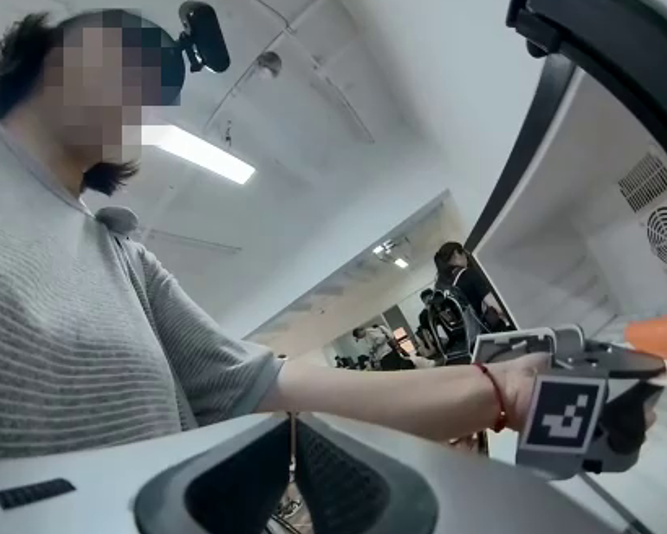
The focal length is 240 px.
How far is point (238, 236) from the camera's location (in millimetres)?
3240

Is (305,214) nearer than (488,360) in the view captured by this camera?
No

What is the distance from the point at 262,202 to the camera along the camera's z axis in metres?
2.94

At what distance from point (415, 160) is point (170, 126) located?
233.5 cm

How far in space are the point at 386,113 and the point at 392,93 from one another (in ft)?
0.91

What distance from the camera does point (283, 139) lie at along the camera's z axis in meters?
2.31

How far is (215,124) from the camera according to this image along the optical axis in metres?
1.77

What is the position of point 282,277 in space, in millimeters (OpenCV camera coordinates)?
(-668, 134, 3162)

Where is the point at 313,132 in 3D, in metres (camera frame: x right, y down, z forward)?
(-0.175, -1.399, 2.420)

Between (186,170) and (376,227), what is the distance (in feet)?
6.70

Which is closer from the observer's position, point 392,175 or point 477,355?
point 477,355

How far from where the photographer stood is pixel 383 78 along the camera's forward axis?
2.11 metres

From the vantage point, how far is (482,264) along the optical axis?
0.41 meters

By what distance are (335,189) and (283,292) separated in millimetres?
1444

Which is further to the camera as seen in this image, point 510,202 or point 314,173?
point 314,173

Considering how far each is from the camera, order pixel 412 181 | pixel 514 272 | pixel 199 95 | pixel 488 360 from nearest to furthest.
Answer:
pixel 488 360
pixel 514 272
pixel 199 95
pixel 412 181

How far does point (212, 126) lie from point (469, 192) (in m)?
2.45

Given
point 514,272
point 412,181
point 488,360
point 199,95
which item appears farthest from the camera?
point 412,181

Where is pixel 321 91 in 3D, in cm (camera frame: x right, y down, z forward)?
(-6.1, -162.7, 206.7)

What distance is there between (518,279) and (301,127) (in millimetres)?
2457

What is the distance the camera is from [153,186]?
1956 millimetres

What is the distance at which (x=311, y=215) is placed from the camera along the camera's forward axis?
3039mm

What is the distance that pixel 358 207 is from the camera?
9.253 feet
